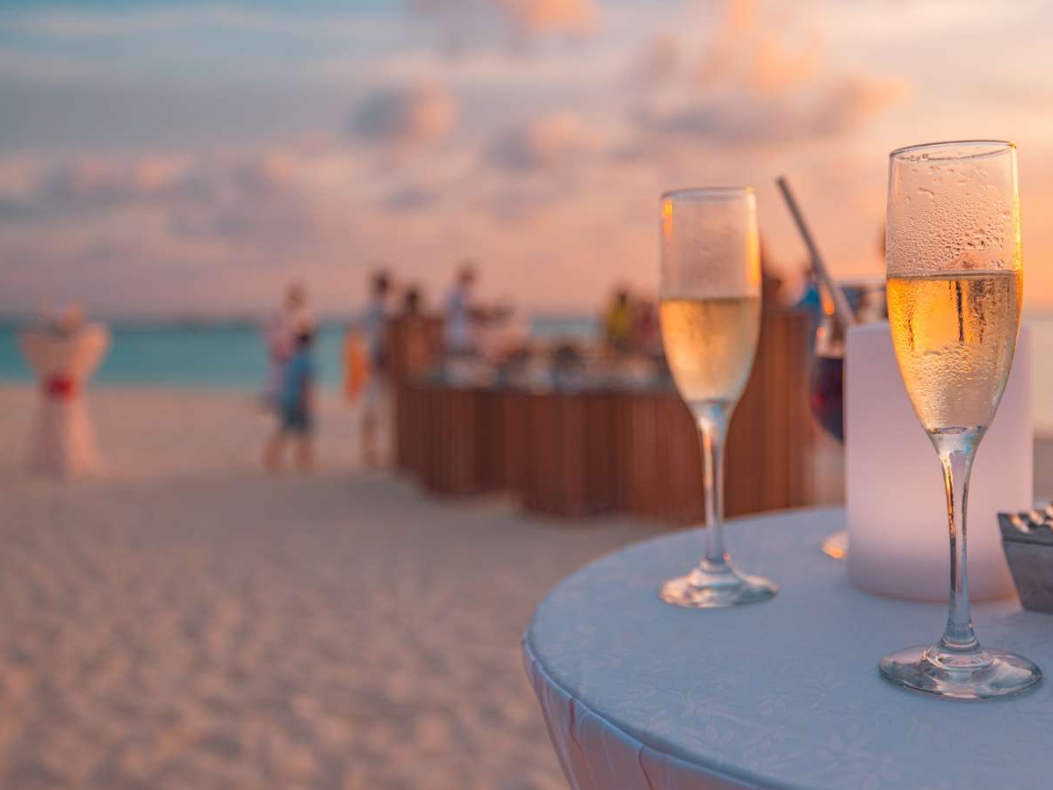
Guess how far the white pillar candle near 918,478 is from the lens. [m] 0.633 m.
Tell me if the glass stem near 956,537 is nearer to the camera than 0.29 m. no
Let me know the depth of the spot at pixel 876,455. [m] Depth: 0.642 m.
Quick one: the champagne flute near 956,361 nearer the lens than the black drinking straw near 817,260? yes
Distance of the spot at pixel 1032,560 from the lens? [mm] 595 mm, roughly.
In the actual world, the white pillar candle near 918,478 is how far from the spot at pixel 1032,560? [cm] Estimated: 6.7 cm.
